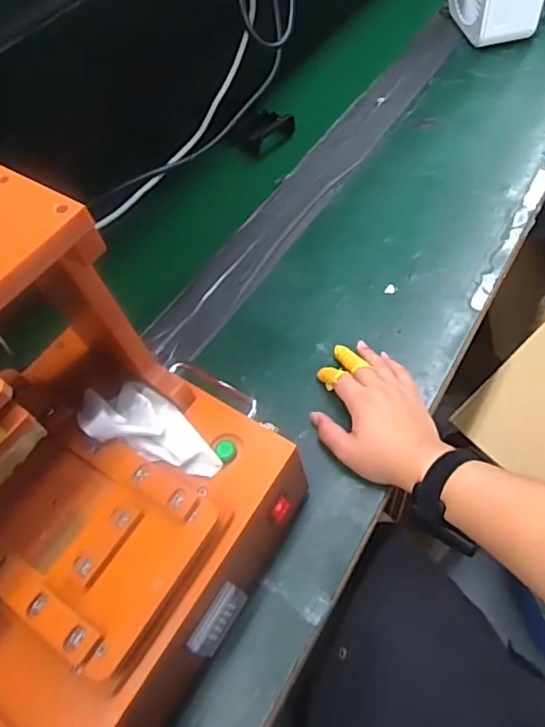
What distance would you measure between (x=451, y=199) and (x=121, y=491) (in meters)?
0.55

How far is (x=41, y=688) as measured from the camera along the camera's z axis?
1.377ft

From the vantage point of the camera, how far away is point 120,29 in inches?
49.13

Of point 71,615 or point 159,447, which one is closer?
point 71,615

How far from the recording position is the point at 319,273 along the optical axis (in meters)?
0.69

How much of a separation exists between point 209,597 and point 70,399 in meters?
0.19

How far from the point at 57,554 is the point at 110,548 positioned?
1.65 inches

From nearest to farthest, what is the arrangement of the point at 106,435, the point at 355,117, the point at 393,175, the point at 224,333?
the point at 106,435 → the point at 224,333 → the point at 393,175 → the point at 355,117

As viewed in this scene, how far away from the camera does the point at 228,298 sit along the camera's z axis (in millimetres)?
691

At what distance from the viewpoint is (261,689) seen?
0.51 m

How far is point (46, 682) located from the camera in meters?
0.42

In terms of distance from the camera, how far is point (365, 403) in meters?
0.55

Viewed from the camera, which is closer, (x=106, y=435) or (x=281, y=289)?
(x=106, y=435)

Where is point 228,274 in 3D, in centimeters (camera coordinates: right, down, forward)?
(-5.3, -11.9, 70.7)

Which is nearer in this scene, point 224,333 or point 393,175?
point 224,333

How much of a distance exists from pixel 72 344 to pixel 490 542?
0.40 metres

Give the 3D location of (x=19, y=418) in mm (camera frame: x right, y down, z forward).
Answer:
(-139, 26, 335)

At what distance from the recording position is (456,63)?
0.86m

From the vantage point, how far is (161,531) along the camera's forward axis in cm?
41.1

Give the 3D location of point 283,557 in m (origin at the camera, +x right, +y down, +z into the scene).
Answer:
(0.015, 0.173, 0.549)

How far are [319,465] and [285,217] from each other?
339 millimetres

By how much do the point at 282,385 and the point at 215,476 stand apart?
178mm

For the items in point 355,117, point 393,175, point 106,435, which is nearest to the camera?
point 106,435
